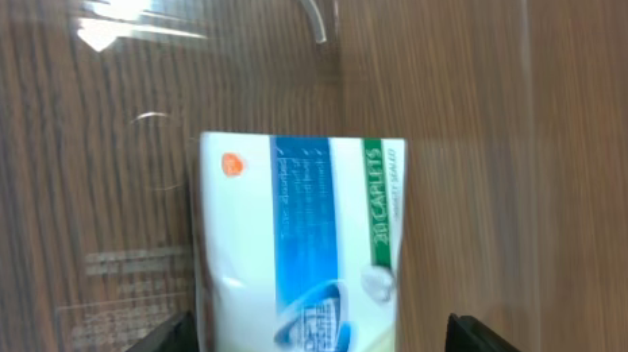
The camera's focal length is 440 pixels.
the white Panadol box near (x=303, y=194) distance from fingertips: 0.03 m
